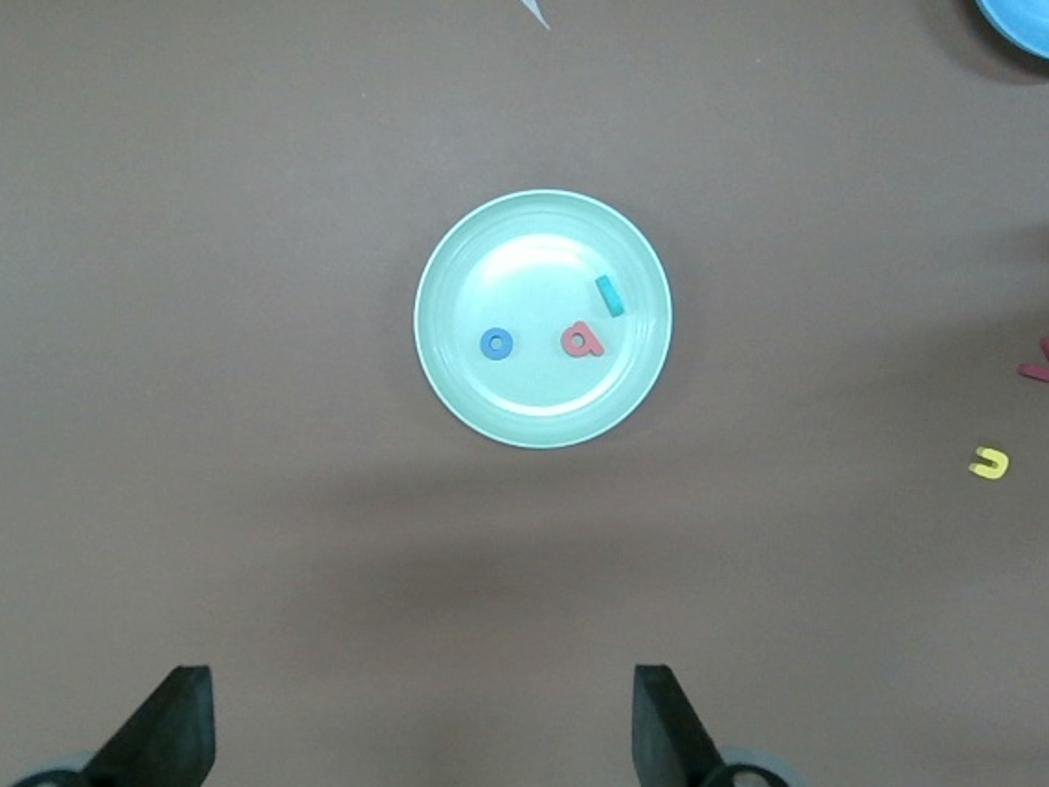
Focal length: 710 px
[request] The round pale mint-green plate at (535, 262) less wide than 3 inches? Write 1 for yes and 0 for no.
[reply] 0
